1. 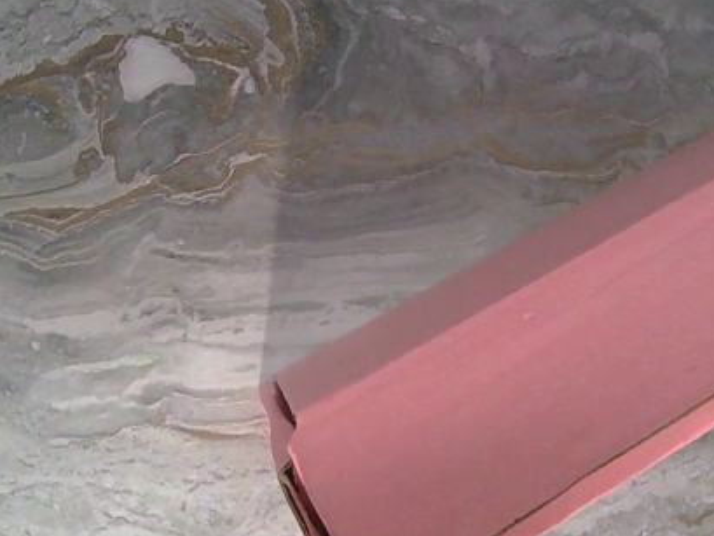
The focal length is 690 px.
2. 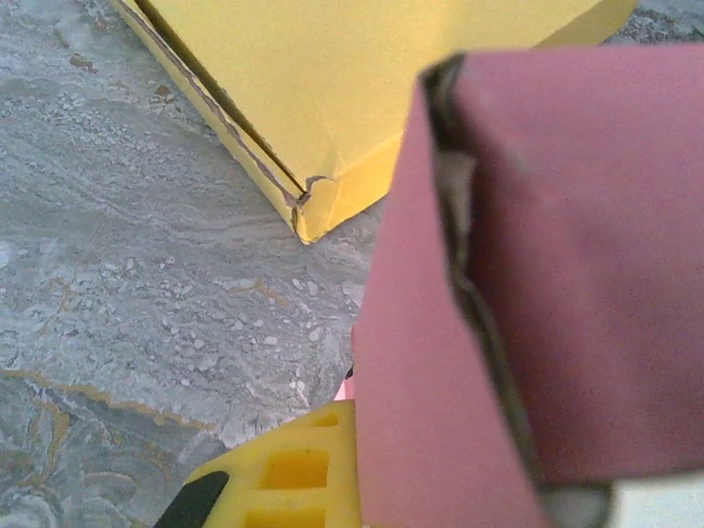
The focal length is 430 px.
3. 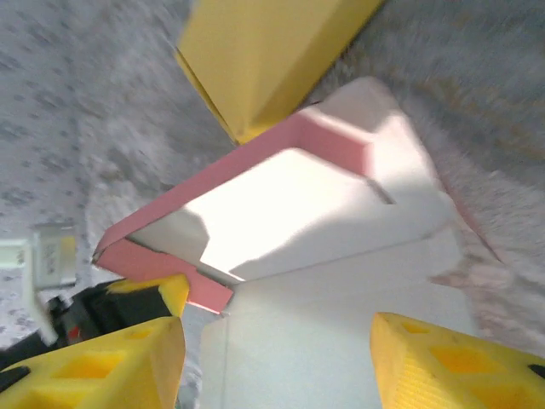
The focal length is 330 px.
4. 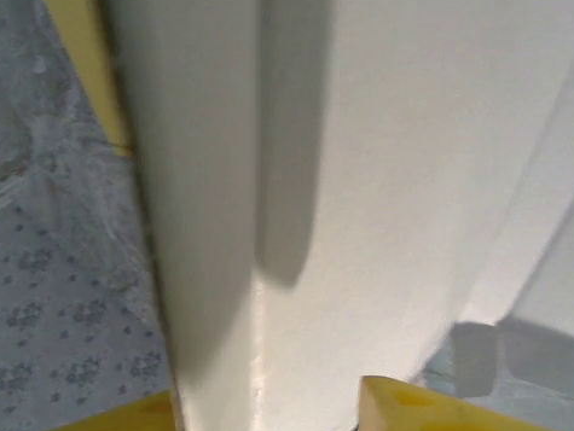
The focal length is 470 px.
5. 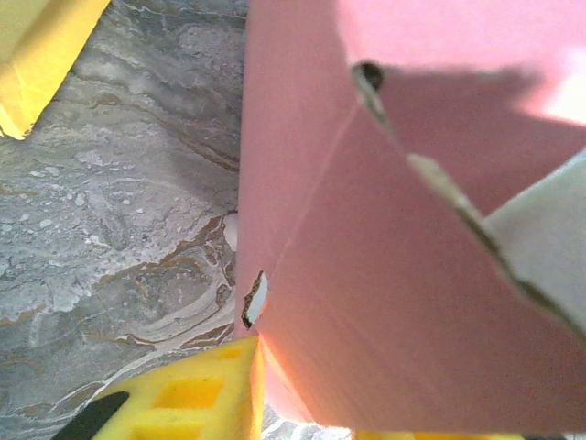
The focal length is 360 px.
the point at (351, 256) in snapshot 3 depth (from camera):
243 mm
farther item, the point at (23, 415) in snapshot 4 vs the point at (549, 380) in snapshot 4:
the point at (23, 415) in snapshot 4
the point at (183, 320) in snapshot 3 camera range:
450 mm
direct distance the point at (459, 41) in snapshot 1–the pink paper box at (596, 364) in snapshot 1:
149 mm
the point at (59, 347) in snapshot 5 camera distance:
132 mm
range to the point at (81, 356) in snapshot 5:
134 mm
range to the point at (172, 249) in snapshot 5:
163 mm
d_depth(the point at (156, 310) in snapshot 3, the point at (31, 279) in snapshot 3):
50 mm
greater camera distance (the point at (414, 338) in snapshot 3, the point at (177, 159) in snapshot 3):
the point at (177, 159) in snapshot 3
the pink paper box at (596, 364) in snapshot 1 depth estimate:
108 mm
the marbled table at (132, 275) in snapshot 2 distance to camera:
153 mm
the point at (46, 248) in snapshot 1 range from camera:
203 mm
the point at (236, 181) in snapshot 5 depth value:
190 mm
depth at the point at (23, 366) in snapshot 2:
140 mm
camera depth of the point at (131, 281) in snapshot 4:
605 mm
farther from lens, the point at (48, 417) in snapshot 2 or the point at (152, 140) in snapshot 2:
the point at (152, 140) in snapshot 2
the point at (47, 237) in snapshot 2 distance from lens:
152 mm
